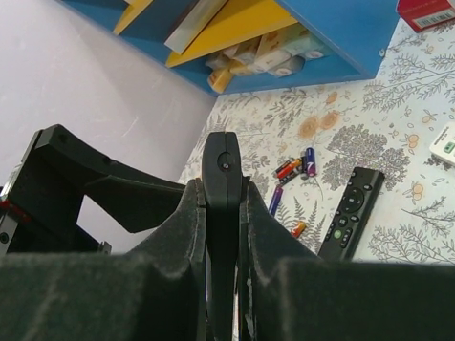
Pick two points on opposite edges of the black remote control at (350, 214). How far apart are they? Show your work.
True size ~ 3.6 cm
Edge pixels: (336, 209), (366, 221)
Size in pixels = sqrt((366 - 336)**2 + (221 - 209)**2) = 32 px
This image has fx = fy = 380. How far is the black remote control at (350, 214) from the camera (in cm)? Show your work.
Distance = focal length * true size / size in pixels = 380 * 3.6 / 32 = 42.8 cm
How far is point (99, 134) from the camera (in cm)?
81.3
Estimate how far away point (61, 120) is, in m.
0.777
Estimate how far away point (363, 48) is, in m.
0.475
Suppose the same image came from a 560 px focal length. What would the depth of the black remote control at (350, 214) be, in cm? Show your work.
Distance = focal length * true size / size in pixels = 560 * 3.6 / 32 = 63.0 cm
